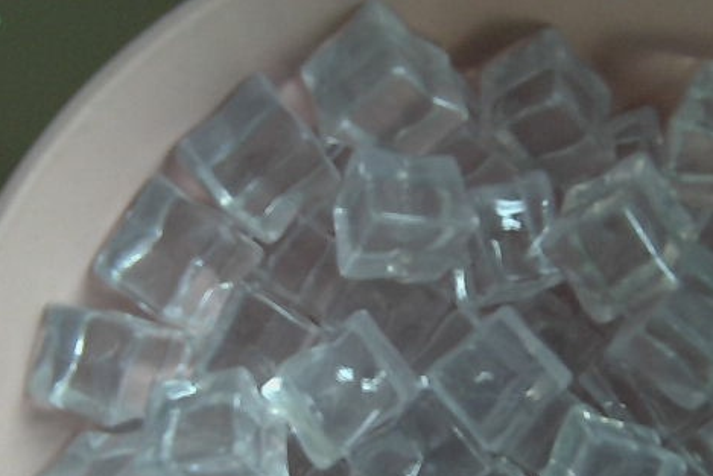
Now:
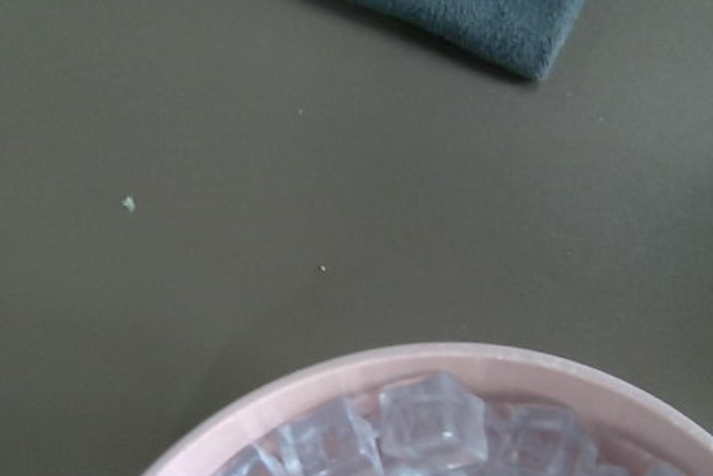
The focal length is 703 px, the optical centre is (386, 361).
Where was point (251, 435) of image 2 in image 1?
[144, 158]
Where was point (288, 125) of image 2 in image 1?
out of view
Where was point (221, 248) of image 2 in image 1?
[95, 49]
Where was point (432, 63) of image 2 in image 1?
out of view
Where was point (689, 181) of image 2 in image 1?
out of view
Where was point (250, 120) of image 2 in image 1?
out of view
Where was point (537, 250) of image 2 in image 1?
out of view
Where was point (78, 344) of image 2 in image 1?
out of view
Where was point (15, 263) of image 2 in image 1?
out of view
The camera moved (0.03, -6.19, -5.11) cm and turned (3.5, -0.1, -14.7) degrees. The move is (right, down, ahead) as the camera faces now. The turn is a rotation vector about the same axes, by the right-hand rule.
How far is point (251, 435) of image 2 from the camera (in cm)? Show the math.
Same point in image 1: (144, 158)
Lens distortion: small
Corrected for the turn = (144, 158) rotated by (-3.5, 0.1, 14.7) degrees = (203, 150)
Shift in y = 150 - 435 = -285 px
Pixels from centre = 150 - 361 = -211 px
Depth = (focal length * move down - pixels from centre * move ahead) / shift = (703 * (-6.19) - (-211) * (-5.11)) / (-285) = (-4351.57 - 1078.21) / (-285) = -5429.78 / (-285) = 19.1 cm
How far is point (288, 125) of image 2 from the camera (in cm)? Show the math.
Same point in image 1: out of view, so can't triangulate
Depth: about 29.2 cm
